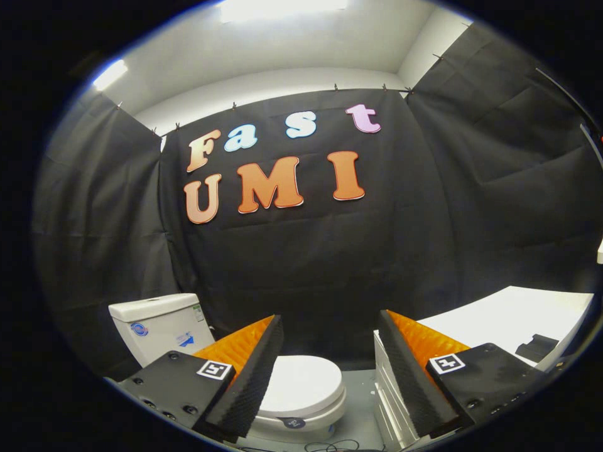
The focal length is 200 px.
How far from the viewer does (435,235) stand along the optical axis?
1027 mm

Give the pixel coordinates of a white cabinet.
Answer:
[512, 314]

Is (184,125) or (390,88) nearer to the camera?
(390,88)

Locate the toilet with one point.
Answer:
[298, 392]

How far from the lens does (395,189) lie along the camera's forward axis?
44.31 inches

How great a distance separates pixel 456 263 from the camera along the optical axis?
96.8cm

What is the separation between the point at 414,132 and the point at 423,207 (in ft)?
2.052

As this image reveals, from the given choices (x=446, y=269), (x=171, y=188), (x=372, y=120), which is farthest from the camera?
(x=171, y=188)

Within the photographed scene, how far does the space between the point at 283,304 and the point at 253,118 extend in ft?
5.323

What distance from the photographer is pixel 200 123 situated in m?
1.537

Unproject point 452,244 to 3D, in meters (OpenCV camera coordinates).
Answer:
(0.921, 0.130, 0.986)

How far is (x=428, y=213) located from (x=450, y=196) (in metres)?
0.202

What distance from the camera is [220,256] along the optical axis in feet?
4.396

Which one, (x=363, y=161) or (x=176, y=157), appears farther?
(x=176, y=157)

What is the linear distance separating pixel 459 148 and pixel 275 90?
1595 millimetres

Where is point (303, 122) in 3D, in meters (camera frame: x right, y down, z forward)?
(-0.011, -0.879, 1.310)

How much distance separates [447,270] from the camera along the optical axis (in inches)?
38.76

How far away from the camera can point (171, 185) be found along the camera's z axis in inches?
58.00

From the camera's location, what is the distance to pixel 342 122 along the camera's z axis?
1249 millimetres
